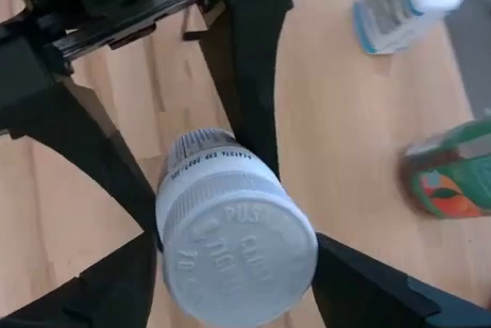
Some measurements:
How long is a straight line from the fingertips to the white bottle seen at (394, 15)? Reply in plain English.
Distance is 0.23 m.
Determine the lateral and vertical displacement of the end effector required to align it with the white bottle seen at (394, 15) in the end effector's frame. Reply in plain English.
Go 0.12 m right and 0.08 m up.
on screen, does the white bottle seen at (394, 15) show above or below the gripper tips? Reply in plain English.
The white bottle seen at (394, 15) appears above the gripper tips in the frame.
